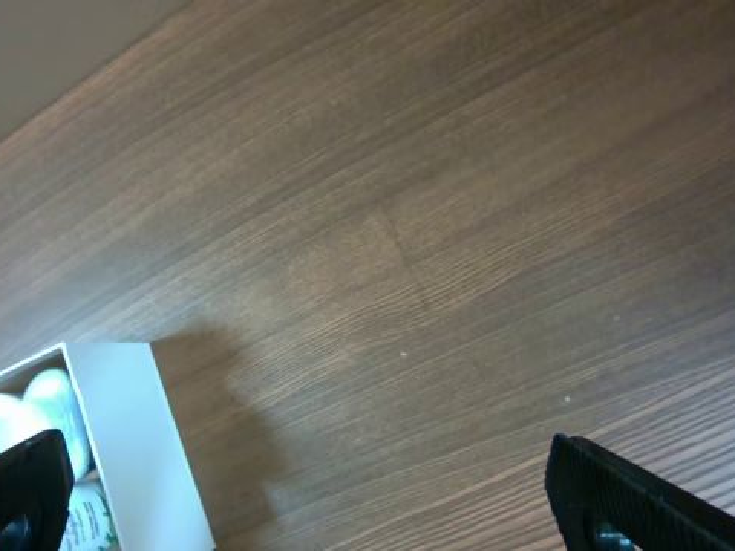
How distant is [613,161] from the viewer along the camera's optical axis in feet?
1.27

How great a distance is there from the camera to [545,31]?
41.1 centimetres

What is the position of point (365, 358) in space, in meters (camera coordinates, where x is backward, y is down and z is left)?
(-0.400, 0.067, 0.003)

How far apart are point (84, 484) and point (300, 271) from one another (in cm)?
22.5

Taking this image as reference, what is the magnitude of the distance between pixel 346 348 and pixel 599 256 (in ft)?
0.66

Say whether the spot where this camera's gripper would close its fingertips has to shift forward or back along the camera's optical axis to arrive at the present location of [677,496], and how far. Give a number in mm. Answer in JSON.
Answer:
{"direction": "back", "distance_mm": 22}

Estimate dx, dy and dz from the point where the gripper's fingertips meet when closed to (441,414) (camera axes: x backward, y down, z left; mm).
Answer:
(-290, 71, -65)

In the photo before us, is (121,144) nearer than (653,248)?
No

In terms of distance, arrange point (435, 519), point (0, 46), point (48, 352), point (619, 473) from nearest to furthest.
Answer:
point (619, 473)
point (48, 352)
point (435, 519)
point (0, 46)

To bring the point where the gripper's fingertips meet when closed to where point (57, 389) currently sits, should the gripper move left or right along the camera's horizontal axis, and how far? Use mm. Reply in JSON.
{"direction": "left", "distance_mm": 209}

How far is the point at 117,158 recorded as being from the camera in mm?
469

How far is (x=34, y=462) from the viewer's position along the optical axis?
0.254ft

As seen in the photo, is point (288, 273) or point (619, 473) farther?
point (288, 273)

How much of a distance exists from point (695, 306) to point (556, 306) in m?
0.09

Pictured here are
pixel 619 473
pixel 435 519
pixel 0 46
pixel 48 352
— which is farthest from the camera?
pixel 0 46

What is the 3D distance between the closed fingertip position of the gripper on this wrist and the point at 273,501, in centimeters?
34.4

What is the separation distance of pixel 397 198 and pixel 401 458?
206mm

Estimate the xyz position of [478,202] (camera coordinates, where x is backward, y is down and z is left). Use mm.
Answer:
(-401, -57, -86)

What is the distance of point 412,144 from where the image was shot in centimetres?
41.7

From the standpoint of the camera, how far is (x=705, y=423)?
0.35 meters

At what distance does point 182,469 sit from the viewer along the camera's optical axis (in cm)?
40.4

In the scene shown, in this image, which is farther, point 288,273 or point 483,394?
point 288,273

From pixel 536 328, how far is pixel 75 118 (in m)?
0.48

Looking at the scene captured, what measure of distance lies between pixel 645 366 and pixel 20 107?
609 mm

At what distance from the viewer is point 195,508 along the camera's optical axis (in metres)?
0.40

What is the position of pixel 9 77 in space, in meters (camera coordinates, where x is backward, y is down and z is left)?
(-0.440, -0.190, 0.341)

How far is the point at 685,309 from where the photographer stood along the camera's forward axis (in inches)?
14.42
